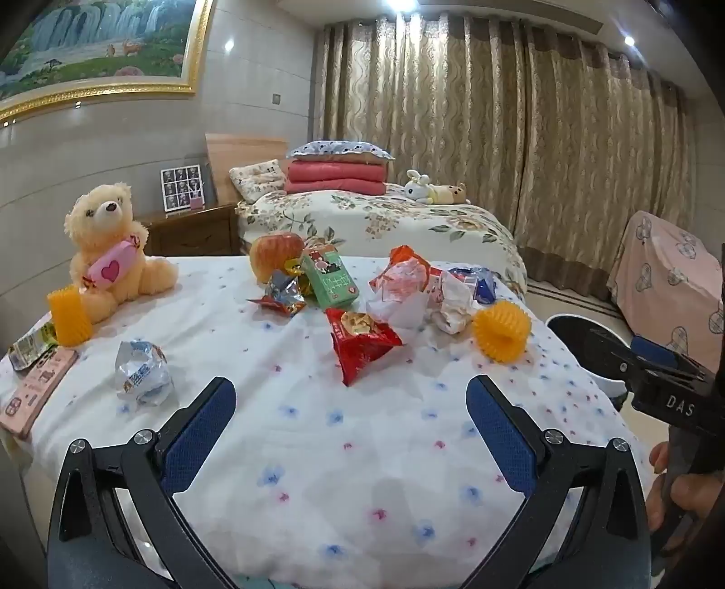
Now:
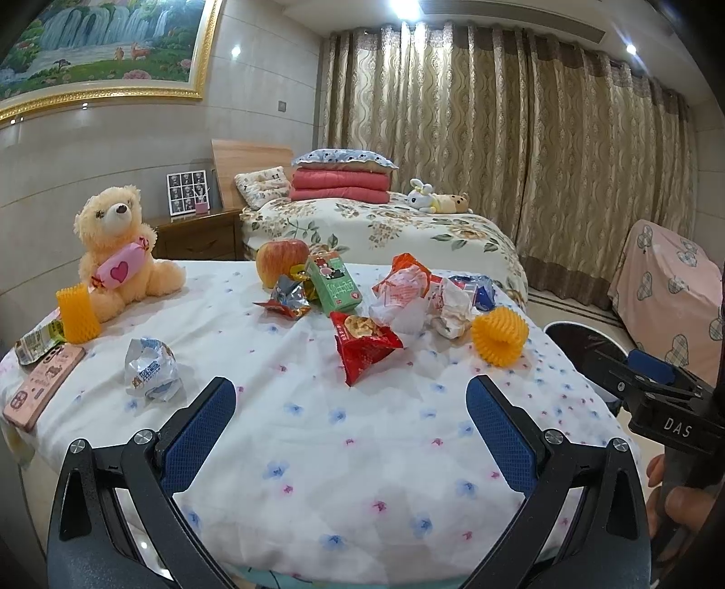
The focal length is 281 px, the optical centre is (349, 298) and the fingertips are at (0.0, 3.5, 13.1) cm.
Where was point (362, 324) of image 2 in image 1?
[359, 321]
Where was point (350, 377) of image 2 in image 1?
[347, 377]
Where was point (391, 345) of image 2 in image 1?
[389, 342]
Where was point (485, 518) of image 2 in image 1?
[489, 523]
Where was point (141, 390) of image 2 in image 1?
[132, 394]
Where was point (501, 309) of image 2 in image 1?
[503, 302]
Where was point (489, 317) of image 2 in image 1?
[491, 311]
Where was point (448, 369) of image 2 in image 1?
[449, 365]
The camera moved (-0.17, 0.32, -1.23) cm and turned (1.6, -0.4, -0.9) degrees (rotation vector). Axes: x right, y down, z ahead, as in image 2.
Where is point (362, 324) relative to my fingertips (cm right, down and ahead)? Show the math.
Match in image 1: (359, 321)
Lens distortion: small
With the camera's turn undone = (359, 321) rotated by (-1.6, 0.4, 0.9) degrees = (361, 329)
Disparity in y = 329 - 324 = 5 px, too small to triangulate
Depth ≈ 27.8 cm
Right of the camera = (x - centre x) * depth / focal length = (362 - 349) * 27.8 / 281 = 1.3 cm
Down from the camera = (y - centre y) * depth / focal length = (324 - 298) * 27.8 / 281 = 2.6 cm
Offset = (right, down, depth) - fingertips = (1.3, 2.6, 27.8) - (0.0, 3.5, 13.1) = (1.3, -0.9, 14.7) cm
Between the fingers? no
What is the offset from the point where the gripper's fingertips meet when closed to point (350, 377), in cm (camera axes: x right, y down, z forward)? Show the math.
Match in image 1: (347, 377)
Lens distortion: small
With the camera's turn undone = (347, 377) rotated by (-1.6, 0.4, 0.9) degrees = (348, 386)
Disparity in y = 386 - 377 = 9 px, too small to triangulate
Depth ≈ 25.0 cm
Right of the camera ≈ 0.1 cm
Down from the camera ≈ 7.3 cm
Offset = (right, down, depth) - fingertips = (0.1, 7.3, 25.0) - (0.0, 3.5, 13.1) = (0.1, 3.8, 11.9) cm
Between the fingers? no
